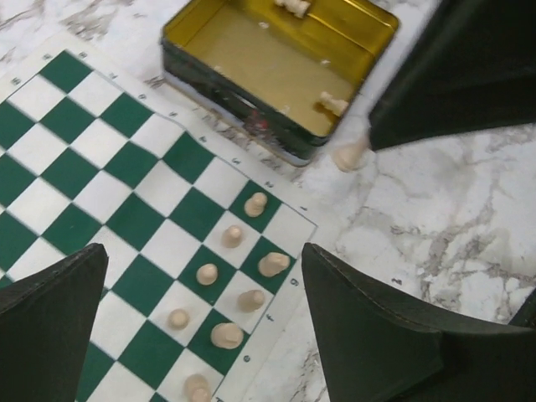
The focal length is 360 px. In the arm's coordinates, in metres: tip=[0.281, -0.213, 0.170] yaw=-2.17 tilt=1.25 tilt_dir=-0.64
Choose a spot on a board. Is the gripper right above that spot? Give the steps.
Board: at (72, 163)
Going straight down, the gripper lands at: (186, 298)
Error right in the image ≈ -0.102 m
Error up in the image ≈ 0.112 m
Image right, in the arm's axes = (cos(yaw), sin(yaw)) = (cos(-2.17), sin(-2.17)) = (-0.564, -0.826)
Image up, in the arm's axes = (-sin(yaw), cos(yaw)) = (0.826, -0.564)
Move = error right × image right + error up × image up = -0.102 × (-0.564, -0.826) + 0.112 × (0.826, -0.564) = (0.150, 0.021) m
Goal = tip + move = (0.281, -0.213) + (0.150, 0.021) = (0.431, -0.192) m
Length of the move = √(0.150² + 0.021²) = 0.151 m
Lined up (within 0.02 m)? 0.151 ≥ 0.02, so no
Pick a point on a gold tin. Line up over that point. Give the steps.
Gold tin: at (255, 59)
Going straight down, the gripper lands at: (186, 298)
Error right in the image ≈ 0.063 m
Error up in the image ≈ 0.239 m
Image right, in the arm's axes = (cos(yaw), sin(yaw)) = (cos(-2.17), sin(-2.17)) = (-0.564, -0.826)
Image up, in the arm's axes = (-sin(yaw), cos(yaw)) = (0.826, -0.564)
Move = error right × image right + error up × image up = 0.063 × (-0.564, -0.826) + 0.239 × (0.826, -0.564) = (0.162, -0.187) m
Goal = tip + move = (0.281, -0.213) + (0.162, -0.187) = (0.443, -0.400) m
Length of the move = √(0.162² + (-0.187)²) = 0.247 m
Lined up to begin with (within 0.02 m)? 0.247 ≥ 0.02, so no
